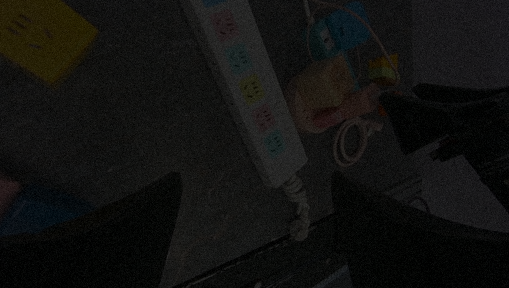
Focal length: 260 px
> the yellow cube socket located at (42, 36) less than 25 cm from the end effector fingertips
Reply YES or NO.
YES
